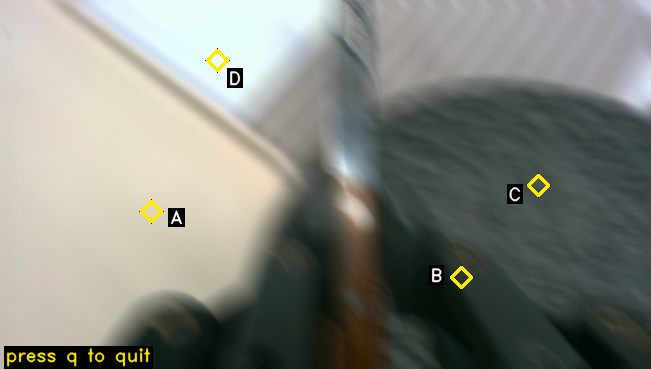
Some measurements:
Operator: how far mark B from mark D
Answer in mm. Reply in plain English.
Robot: The vector from mark B to mark D has a length of 184 millimeters.
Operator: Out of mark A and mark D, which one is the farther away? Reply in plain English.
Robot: Seen from the camera, of mark A and mark D the further one is mark D.
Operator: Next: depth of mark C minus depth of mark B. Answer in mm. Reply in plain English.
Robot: Mark C is farther from the camera than mark B by 79 millimeters.
